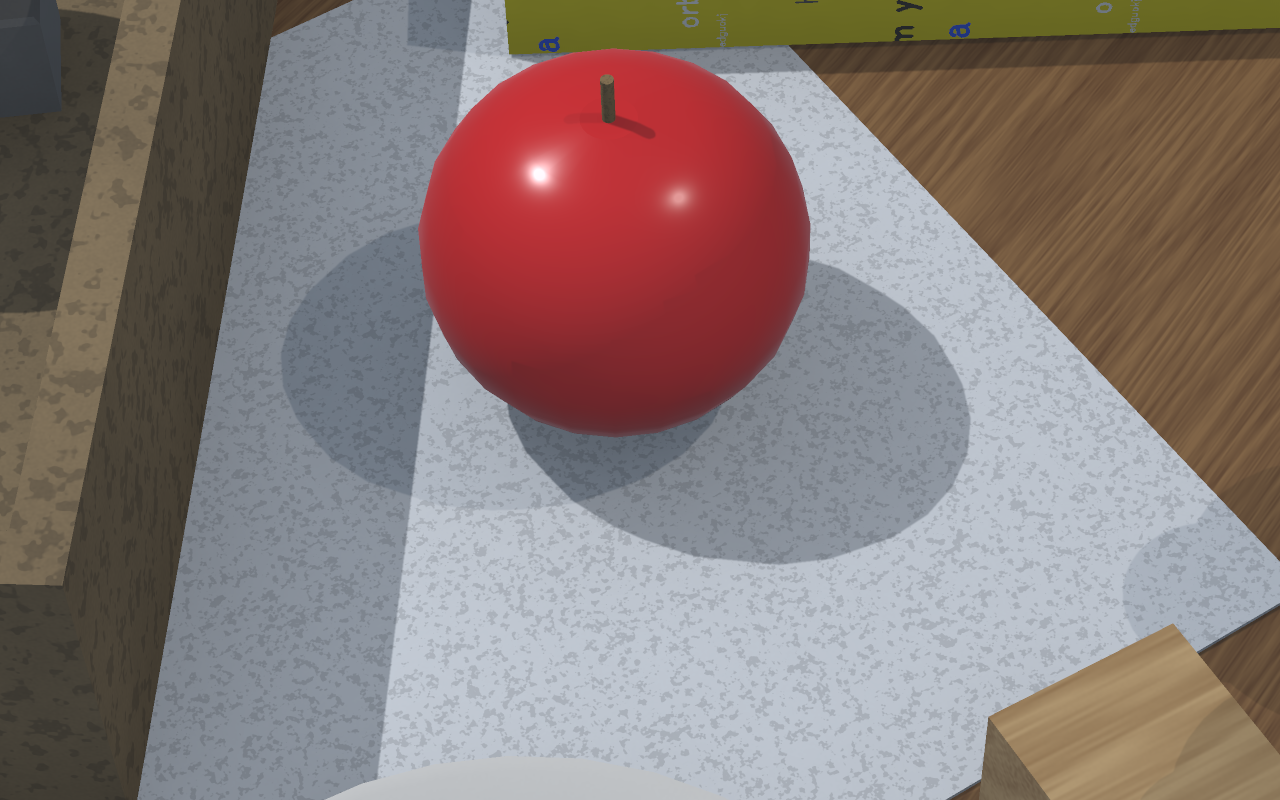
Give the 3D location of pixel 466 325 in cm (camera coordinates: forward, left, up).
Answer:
(58.4, 3.2, 1.4)

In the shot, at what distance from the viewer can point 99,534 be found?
53.3 cm

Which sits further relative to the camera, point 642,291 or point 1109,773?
point 642,291

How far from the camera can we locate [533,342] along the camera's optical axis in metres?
0.57

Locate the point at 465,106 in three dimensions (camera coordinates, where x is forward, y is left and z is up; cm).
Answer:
(67.4, 3.7, 6.3)

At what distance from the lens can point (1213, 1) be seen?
674 millimetres

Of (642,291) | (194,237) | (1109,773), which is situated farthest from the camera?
(194,237)

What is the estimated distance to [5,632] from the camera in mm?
519

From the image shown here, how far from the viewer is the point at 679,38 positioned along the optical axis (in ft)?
2.23

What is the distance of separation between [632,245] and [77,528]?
115 millimetres

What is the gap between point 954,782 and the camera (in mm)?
567

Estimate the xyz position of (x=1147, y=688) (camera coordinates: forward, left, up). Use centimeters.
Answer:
(53.5, -8.6, -4.9)

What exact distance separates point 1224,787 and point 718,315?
12.6cm

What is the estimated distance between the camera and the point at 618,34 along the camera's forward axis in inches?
26.69

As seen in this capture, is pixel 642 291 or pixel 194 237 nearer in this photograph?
pixel 642 291

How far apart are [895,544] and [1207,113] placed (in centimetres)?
13.3

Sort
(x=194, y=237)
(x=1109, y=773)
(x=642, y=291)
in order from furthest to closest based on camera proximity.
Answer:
(x=194, y=237), (x=642, y=291), (x=1109, y=773)

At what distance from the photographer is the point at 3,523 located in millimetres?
605

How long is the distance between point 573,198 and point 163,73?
7.9 centimetres

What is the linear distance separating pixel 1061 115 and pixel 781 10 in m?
0.06

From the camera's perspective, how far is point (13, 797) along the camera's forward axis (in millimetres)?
561

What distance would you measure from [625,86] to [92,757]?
6.12 inches

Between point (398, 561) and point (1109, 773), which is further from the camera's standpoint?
point (398, 561)
